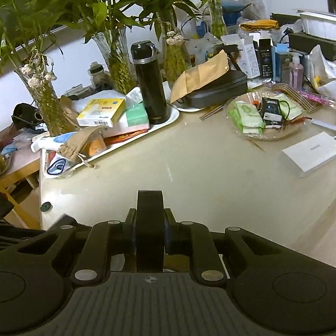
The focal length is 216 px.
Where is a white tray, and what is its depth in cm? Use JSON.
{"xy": [170, 119], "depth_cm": 62.6}
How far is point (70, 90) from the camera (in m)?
1.02
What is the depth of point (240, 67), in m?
0.70
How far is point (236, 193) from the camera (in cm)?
38.0
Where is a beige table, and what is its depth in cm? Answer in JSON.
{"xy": [196, 175], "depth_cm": 44.1}
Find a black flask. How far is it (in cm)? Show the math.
Position in the image: (150, 83)
Opposite edges: (139, 86), (162, 80)
Size in the image = √((162 - 139)² + (86 - 80)²) = 24 px
True size ≈ 6.5 cm
Distance from the camera = focal length × true size / size in the image = 216 × 6.5 / 24 = 58.5 cm
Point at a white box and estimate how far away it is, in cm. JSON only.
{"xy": [311, 152], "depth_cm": 36.7}
